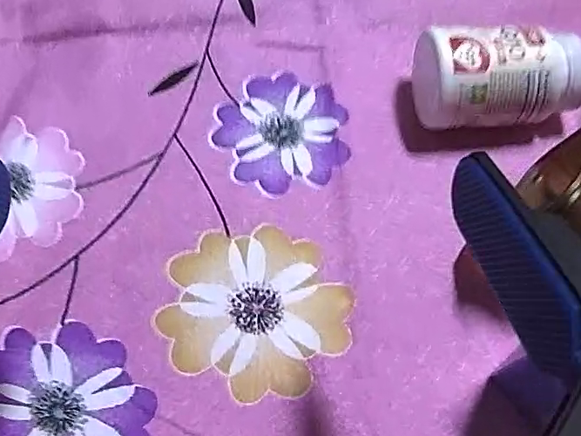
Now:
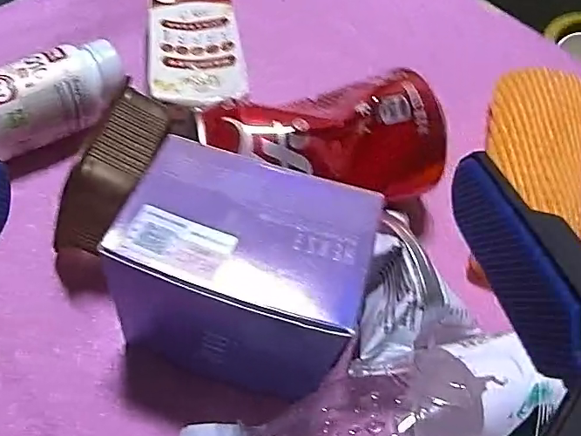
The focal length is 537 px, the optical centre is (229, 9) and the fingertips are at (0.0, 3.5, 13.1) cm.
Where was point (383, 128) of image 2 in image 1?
out of view
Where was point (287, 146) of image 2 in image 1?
out of view
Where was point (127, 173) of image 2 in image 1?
out of view
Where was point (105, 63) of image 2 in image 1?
[573, 63]
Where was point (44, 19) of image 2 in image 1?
out of view
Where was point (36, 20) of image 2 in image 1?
out of view
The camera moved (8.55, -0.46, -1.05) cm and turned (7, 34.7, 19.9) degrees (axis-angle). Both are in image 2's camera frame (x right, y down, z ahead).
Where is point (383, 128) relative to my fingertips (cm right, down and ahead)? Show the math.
Match in image 1: out of view, so can't triangulate
Depth ≈ 21.9 cm
Right of the camera ≈ 6.6 cm
Down from the camera ≈ 5.1 cm
From the fingertips = (right, down, depth) − fingertips = (6.6, 5.1, 21.9) − (0.0, 3.5, 13.1) = (6.6, 1.6, 8.8) cm
Would closing now pinch that exact spot? no
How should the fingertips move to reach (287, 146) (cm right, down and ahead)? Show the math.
Match in image 1: out of view, so can't triangulate
Depth ≈ 20.7 cm
Right of the camera = (x − centre x) × depth / focal length = (287 − 229) × 20.7 / 537 = 2.2 cm
Down from the camera = (y − centre y) × depth / focal length = (146 − 9) × 20.7 / 537 = 5.3 cm
From the fingertips = (right, down, depth) − fingertips = (2.2, 5.3, 20.7) − (0.0, 3.5, 13.1) = (2.2, 1.8, 7.6) cm
Would closing now pinch that exact spot? no
